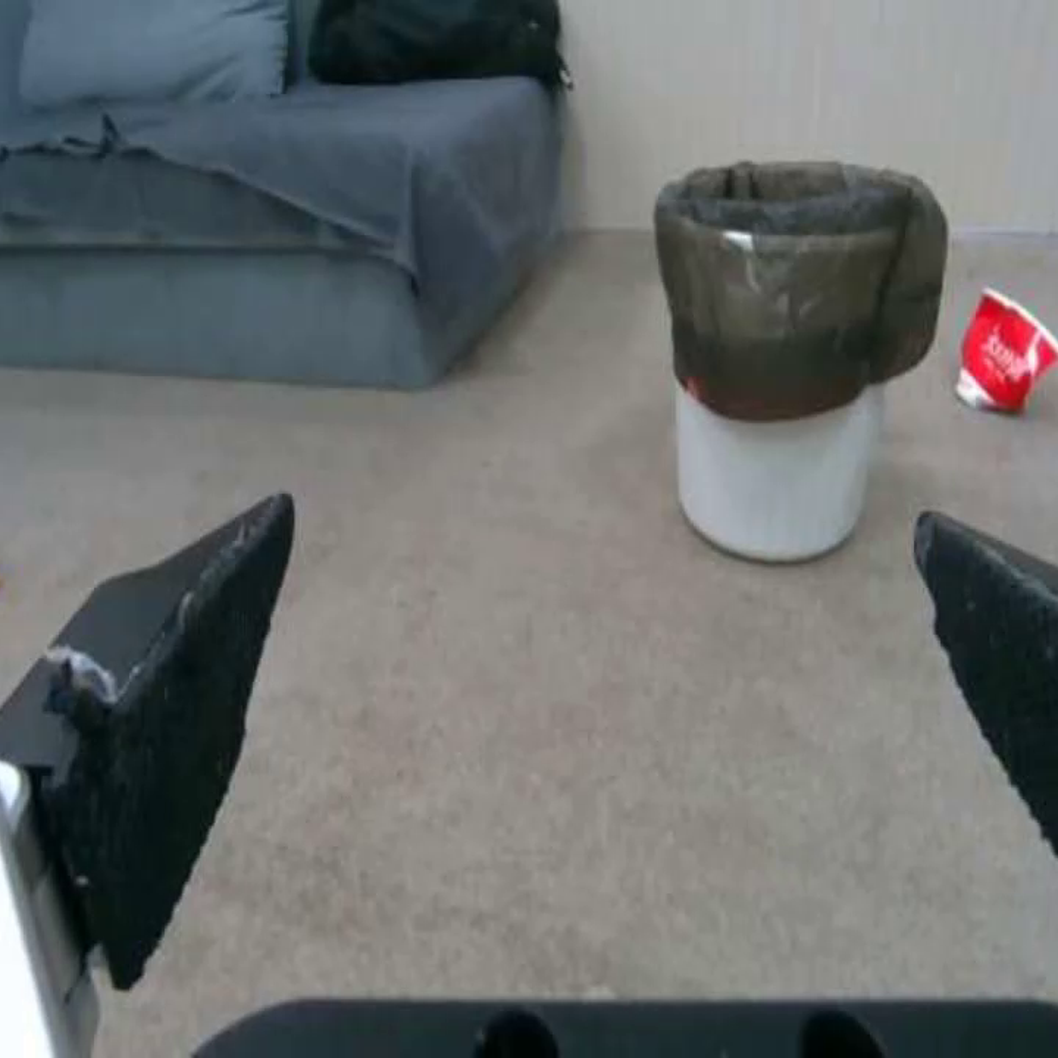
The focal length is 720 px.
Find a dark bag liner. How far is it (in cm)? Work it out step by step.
Location: (804, 269)
Edges: (666, 292), (941, 292)
Apparent size = 941 − 666 = 275 px
Actual size ≈ 24.0 cm
Depth = focal length × actual size / apparent size = 720 × 24.0 / 275 = 62.8 cm
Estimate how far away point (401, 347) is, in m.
1.100
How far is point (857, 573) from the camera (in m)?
0.707
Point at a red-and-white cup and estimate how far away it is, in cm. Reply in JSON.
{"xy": [1010, 350], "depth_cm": 90.7}
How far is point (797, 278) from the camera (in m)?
0.592
